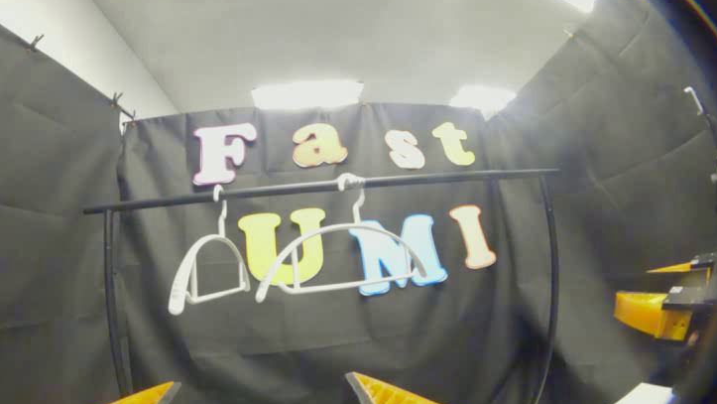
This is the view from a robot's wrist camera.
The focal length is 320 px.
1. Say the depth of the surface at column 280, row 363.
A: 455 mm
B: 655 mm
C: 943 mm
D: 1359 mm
C
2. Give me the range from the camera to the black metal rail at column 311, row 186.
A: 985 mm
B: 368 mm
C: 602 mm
C
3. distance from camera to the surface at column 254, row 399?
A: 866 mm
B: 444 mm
A
